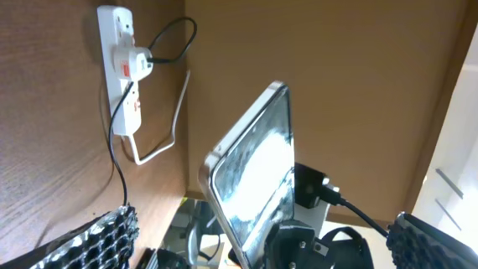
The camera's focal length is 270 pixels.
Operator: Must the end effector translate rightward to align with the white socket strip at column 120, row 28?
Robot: nope
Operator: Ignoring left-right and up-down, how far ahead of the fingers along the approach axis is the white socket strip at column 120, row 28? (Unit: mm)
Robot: It's 362 millimetres.
